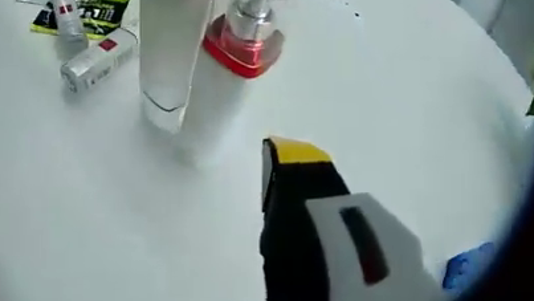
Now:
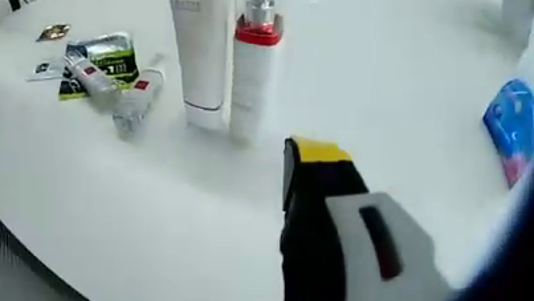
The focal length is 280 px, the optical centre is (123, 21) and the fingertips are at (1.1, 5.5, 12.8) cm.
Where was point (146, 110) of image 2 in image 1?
[100, 76]
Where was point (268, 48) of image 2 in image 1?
[238, 77]
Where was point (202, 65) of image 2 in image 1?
[161, 54]
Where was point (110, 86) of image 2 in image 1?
[79, 33]
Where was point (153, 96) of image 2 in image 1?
[117, 61]
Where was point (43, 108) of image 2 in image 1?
[13, 33]
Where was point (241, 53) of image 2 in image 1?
[205, 65]
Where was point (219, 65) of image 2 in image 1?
[182, 63]
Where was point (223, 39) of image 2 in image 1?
[194, 31]
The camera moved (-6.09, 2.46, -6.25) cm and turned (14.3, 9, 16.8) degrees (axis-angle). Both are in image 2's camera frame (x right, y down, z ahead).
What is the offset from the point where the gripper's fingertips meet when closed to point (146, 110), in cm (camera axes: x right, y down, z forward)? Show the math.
Same point in image 1: (100, 76)
Lens distortion: small
Without the rotation = (100, 76) rotated by (-14.3, -9, -16.8) degrees = (81, 167)
Parallax in x = 81 - 146 = -65 px
Pixels from centre = 81 - 123 = -42 px
Depth = (focal length × move right - pixels from centre × move ahead) / parallax = (280 × (-6.09) - (-42) × (-6.25)) / (-65) = (-1705.2 - 262.5) / (-65) = -1967.7 / (-65) = 30.3 cm
Right of the camera ≈ 2.6 cm
Down from the camera ≈ 10.0 cm
Offset = (right, down, depth) - fingertips = (2.6, 10.0, 30.3) - (1.1, 5.5, 12.8) = (1.5, 4.5, 17.5) cm
Would the fingertips close on that exact spot? no
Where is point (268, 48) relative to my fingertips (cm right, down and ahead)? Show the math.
Same point in image 1: (238, 77)
Lens distortion: large, but it mostly cancels out here
Without the rotation = (238, 77) rotated by (-14.3, -9, -16.8) degrees = (217, 118)
Parallax in y = 118 - 48 = 70 px
Pixels from centre = 118 - 21 = 97 px
Depth = (focal length × move down - pixels from centre × move ahead) / parallax = (280 × 2.46 - 97 × (-6.25)) / 70 = (688.8 - (-606.25)) / 70 = 1295.05 / 70 = 18.5 cm
Right of the camera ≈ 10.6 cm
Down from the camera ≈ 2.0 cm
Offset = (right, down, depth) - fingertips = (10.6, 2.0, 18.5) - (1.1, 5.5, 12.8) = (9.5, -3.5, 5.7) cm
Would the fingertips close on that exact spot? no
